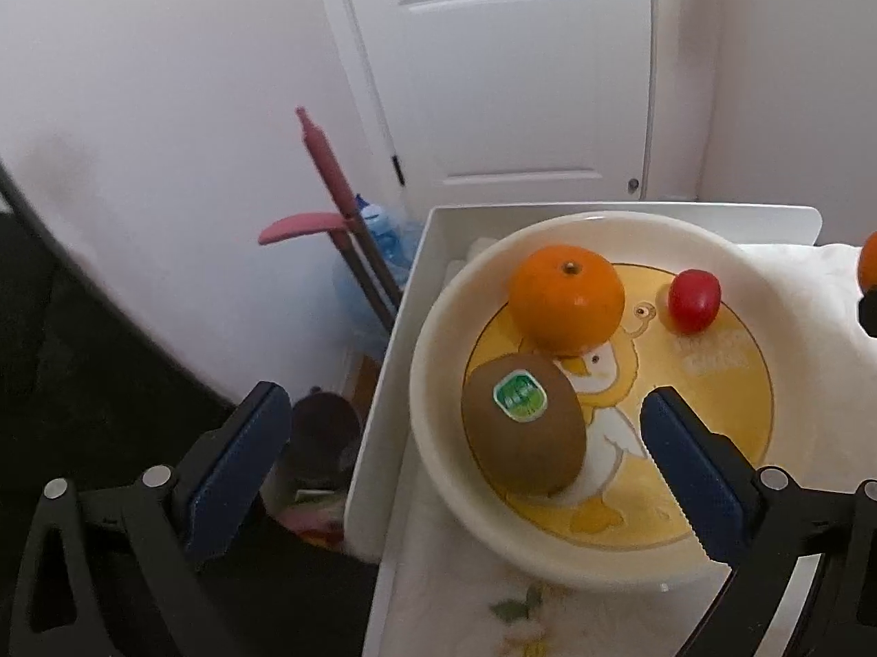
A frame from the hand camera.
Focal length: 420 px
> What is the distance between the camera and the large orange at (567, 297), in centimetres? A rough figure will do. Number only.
18
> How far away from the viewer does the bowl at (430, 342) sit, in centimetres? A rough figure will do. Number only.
19
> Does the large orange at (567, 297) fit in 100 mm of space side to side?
Yes.
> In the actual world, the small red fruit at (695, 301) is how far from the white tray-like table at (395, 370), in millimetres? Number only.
151
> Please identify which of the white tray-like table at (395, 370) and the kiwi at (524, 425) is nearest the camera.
kiwi
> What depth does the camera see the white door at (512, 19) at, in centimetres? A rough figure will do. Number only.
90
